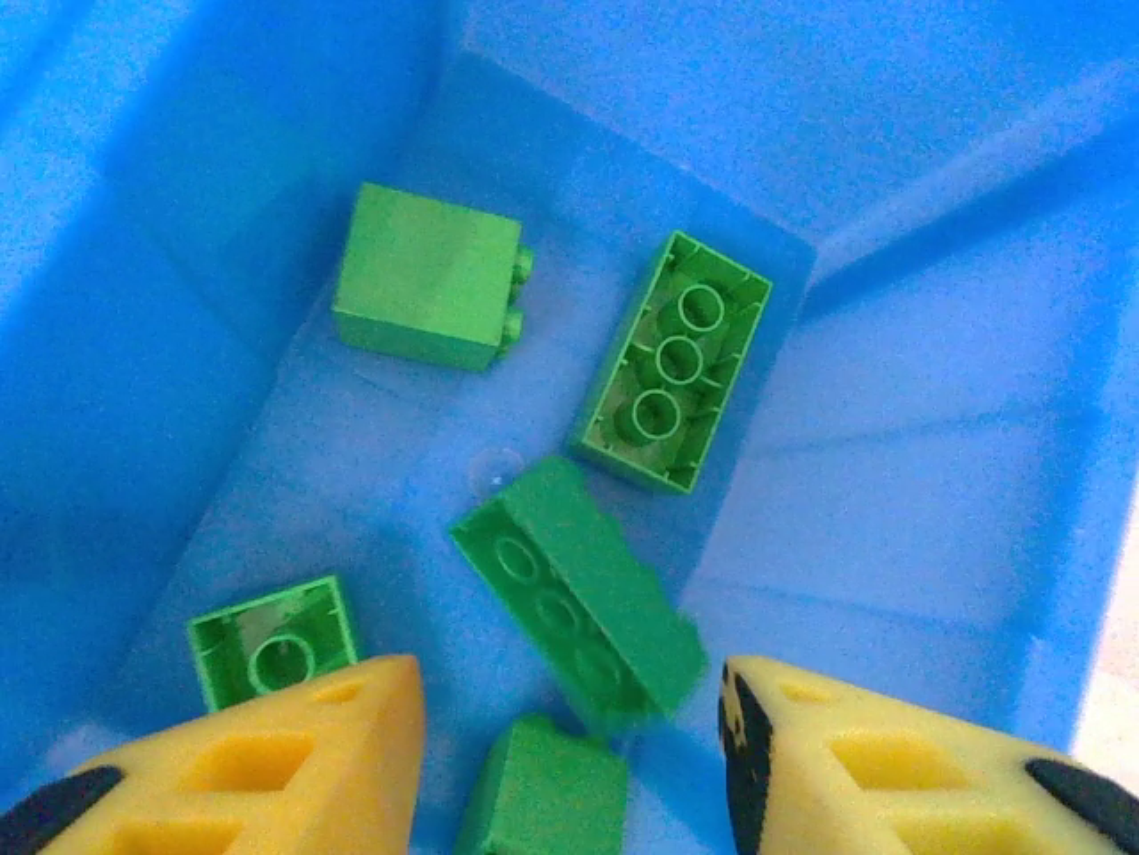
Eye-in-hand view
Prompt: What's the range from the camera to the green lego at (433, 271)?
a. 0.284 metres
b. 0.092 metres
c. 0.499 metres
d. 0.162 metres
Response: d.

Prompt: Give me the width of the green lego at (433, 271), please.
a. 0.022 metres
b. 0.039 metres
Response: b.

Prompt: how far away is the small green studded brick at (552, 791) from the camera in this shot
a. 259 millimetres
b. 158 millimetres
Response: b.

